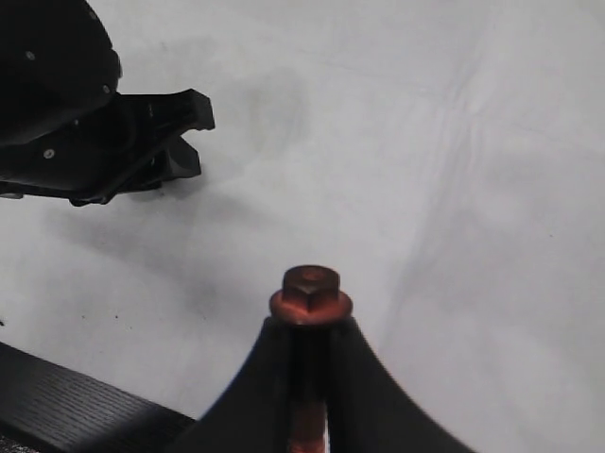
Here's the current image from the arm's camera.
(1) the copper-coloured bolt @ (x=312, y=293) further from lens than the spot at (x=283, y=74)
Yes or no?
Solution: no
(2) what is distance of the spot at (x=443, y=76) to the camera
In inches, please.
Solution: 15.3 inches
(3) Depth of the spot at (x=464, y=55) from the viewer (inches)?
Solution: 15.4 inches
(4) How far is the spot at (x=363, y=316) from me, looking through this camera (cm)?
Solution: 35.5 centimeters
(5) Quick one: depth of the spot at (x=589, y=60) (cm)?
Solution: 39.1 centimeters
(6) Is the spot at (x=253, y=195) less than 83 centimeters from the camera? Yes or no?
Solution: yes
